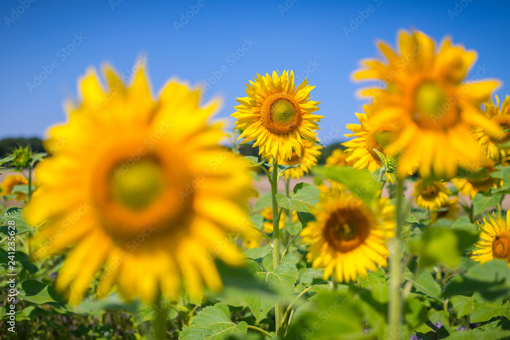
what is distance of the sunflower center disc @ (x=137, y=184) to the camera 11.9 in
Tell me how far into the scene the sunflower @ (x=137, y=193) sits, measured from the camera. 11.9 in
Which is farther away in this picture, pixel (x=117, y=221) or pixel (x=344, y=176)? pixel (x=344, y=176)
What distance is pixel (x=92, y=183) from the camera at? 11.6 in
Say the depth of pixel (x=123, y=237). 11.5 in
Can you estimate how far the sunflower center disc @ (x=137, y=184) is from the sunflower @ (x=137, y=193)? 0.3 in
